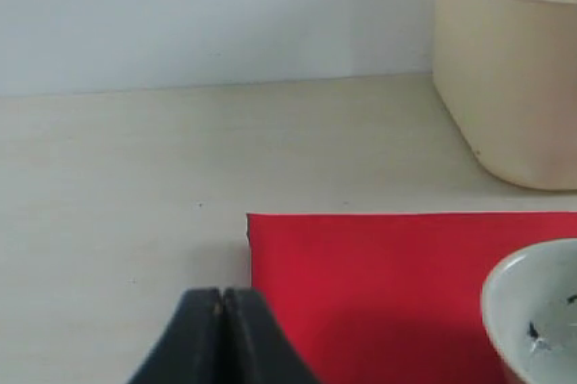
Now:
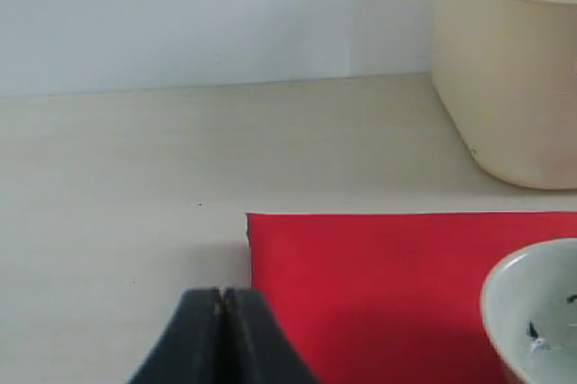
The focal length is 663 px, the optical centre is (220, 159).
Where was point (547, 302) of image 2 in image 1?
[548, 302]
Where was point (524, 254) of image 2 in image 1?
[525, 255]
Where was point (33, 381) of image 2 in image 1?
[32, 381]
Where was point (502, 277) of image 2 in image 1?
[502, 278]
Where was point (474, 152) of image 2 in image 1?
[476, 151]
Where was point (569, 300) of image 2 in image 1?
[570, 301]
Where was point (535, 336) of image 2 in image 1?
[536, 336]
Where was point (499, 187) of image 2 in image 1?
[500, 187]
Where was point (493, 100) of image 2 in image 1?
[494, 100]
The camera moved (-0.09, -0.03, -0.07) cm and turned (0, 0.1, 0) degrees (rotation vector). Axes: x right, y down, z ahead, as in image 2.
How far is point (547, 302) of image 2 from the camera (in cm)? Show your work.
Same point in image 1: (548, 302)
Lens distortion: small
Without the rotation = (548, 302) rotated by (0, -0.1, 0) degrees = (547, 302)
Parallax in x = 547 − 547 = 0 px, too small to triangulate
Estimated depth ≈ 33.8 cm
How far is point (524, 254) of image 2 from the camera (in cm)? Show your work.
Same point in image 1: (525, 255)
Lens distortion: small
Without the rotation = (525, 255) rotated by (0, -0.1, 0) degrees = (524, 255)
Parallax in y = 255 − 254 = 1 px, too small to triangulate
Estimated depth ≈ 32.8 cm
